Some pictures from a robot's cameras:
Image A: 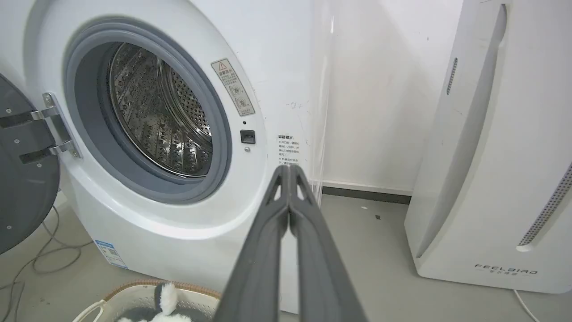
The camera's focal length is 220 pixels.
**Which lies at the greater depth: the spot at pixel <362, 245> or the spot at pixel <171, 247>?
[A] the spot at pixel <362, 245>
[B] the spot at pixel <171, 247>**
A

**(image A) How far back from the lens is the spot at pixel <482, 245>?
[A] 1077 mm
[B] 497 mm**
B

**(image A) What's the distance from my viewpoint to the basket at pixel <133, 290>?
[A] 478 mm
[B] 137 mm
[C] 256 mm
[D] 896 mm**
A

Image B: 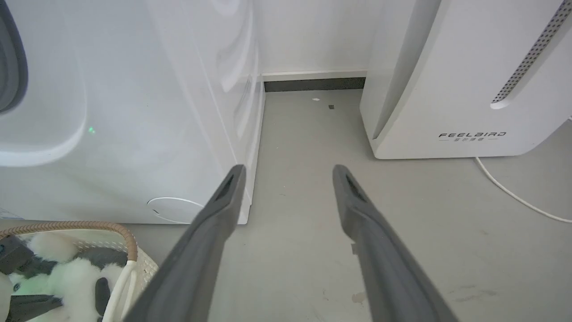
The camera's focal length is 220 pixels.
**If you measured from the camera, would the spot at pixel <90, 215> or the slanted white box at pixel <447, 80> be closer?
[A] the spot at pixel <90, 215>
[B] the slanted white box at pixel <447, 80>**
B

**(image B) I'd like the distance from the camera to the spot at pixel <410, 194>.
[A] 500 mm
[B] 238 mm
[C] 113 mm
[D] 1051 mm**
A

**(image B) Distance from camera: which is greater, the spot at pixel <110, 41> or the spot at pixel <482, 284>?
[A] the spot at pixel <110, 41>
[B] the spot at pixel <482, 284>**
B

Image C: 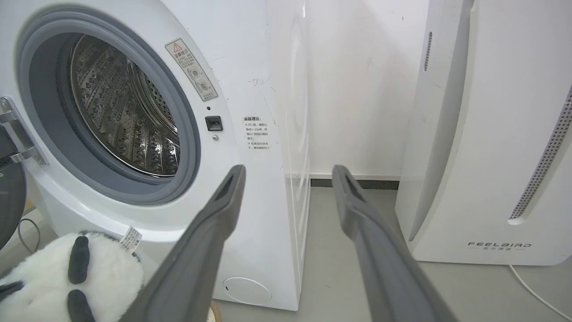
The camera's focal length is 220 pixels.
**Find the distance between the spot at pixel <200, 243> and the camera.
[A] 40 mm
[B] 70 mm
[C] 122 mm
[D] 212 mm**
B

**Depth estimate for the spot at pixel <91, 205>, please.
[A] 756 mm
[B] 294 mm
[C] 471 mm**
C

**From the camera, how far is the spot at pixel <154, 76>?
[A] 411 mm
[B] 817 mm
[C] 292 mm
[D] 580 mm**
C

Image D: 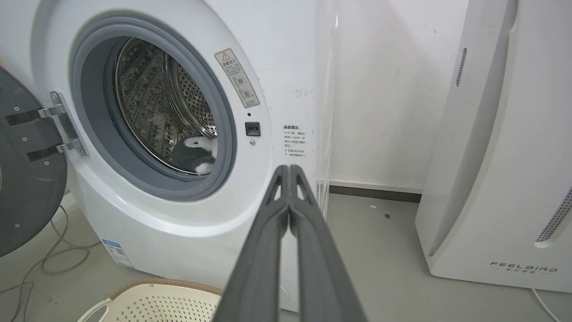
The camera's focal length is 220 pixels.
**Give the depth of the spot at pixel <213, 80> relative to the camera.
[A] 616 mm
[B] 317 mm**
B

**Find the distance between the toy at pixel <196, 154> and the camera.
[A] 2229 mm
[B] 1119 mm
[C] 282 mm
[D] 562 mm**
D

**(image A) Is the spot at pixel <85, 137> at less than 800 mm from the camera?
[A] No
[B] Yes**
B

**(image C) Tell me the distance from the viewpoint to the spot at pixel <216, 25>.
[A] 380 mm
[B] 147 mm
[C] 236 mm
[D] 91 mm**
C

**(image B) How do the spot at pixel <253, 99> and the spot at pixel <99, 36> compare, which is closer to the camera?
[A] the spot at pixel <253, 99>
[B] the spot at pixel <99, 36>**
B

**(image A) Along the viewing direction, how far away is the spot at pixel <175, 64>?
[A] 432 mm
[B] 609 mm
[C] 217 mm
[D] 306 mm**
D

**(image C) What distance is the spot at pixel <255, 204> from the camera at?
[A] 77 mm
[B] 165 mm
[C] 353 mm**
C

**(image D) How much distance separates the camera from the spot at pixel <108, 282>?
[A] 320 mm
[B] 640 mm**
B

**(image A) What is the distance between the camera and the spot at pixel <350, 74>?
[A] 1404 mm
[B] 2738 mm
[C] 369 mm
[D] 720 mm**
D

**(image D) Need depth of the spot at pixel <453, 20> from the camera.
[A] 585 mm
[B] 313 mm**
A

